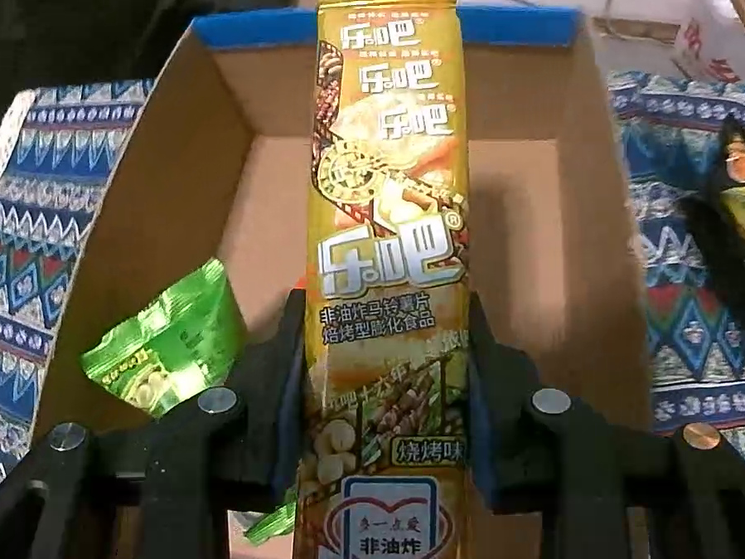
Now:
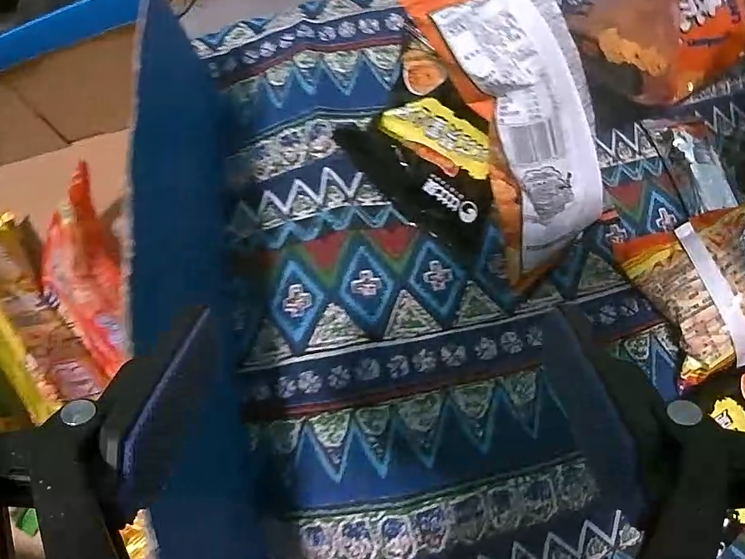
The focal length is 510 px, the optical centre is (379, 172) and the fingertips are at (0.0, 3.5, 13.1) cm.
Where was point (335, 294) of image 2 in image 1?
[669, 338]
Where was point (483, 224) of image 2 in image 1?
out of view
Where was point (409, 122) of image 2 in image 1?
[738, 204]
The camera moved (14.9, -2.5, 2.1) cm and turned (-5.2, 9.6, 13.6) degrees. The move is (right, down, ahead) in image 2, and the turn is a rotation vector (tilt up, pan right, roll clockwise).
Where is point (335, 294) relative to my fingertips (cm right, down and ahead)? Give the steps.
Match in image 1: (669, 338)
Lens distortion: too large to triangulate
Depth by eye ≈ 23.9 cm
Right of the camera = (x - centre x) × depth / focal length = (335 - 379) × 23.9 / 510 = -2.1 cm
Down from the camera = (y - centre y) × depth / focal length = (294 - 172) × 23.9 / 510 = 5.7 cm
Offset = (right, down, depth) - fingertips = (-2.1, 5.7, 23.9) - (0.0, 3.5, 13.1) = (-2.1, 2.2, 10.8) cm
Would closing now pinch that exact spot? no
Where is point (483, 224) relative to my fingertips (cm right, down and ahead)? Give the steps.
Match in image 1: out of view, so can't triangulate
Depth by eye ≈ 25.3 cm
Right of the camera = (x - centre x) × depth / focal length = (483 - 379) × 25.3 / 510 = 5.2 cm
Down from the camera = (y - centre y) × depth / focal length = (224 - 172) × 25.3 / 510 = 2.6 cm
Offset = (right, down, depth) - fingertips = (5.2, 2.6, 25.3) - (0.0, 3.5, 13.1) = (5.2, -0.9, 12.2) cm
Would closing now pinch that exact spot? no
